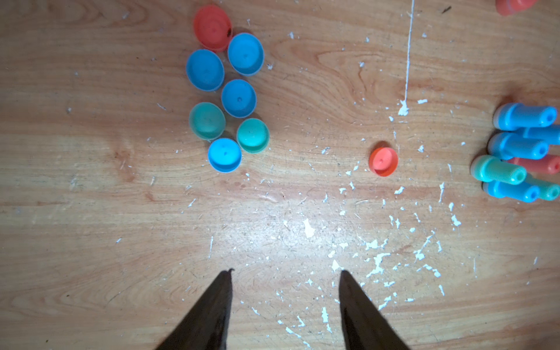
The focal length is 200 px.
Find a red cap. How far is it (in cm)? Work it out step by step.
Location: (383, 161)
Endpoints: (376, 174), (390, 148)
Apparent span = √((390 − 376)² + (174 − 148)²) = 30 px
Physical span ≈ 2.7 cm
Distance from the camera = focal length × physical span / apparent span = 200 × 2.7 / 30 = 18.0 cm
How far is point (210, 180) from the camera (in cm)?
16.8
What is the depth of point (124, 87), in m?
0.143
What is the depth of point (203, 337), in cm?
6.8
